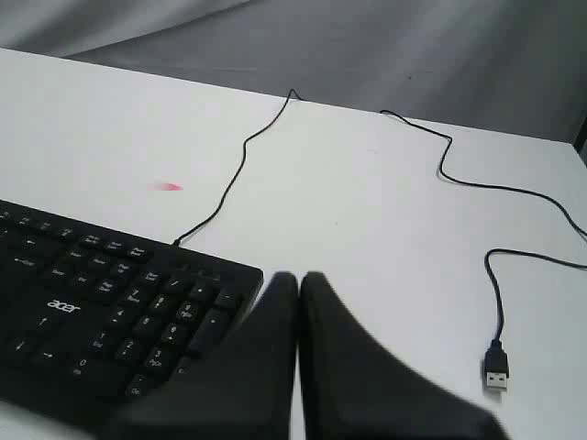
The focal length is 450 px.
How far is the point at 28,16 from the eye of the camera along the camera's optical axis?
121.9cm

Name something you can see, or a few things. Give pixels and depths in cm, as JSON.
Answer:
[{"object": "USB plug", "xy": [495, 371], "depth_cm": 31.3}]

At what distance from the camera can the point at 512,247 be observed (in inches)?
17.21

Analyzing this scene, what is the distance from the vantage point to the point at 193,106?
0.633m

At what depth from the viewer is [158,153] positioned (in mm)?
520

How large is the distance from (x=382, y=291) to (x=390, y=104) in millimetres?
934

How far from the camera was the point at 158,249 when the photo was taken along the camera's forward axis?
1.138 feet

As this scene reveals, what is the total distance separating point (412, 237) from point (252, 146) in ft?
0.748

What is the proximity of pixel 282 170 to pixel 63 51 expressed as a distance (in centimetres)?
104.6

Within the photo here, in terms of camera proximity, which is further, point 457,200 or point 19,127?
point 19,127

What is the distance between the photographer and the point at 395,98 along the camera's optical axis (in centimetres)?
121.4

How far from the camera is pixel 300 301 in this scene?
9.9 cm

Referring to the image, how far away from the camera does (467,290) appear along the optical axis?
0.384 meters

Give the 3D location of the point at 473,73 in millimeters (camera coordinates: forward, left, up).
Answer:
(1162, -460, 325)

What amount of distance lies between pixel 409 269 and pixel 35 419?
29.2 centimetres

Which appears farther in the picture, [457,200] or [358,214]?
[457,200]

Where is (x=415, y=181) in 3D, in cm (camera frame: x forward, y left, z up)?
(52.2, -14.1, 2.2)

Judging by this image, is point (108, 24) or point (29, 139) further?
point (108, 24)
